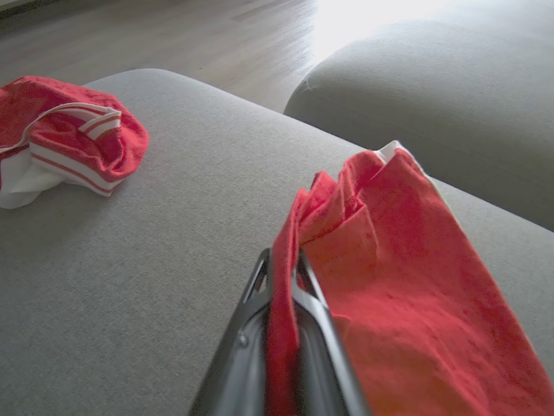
depth reading for point x=534, y=79 ... 455 mm
closer to camera (point x=7, y=92 vs point x=536, y=74) ... Point x=7, y=92
closer to camera (point x=38, y=52 vs point x=482, y=148) ... Point x=482, y=148
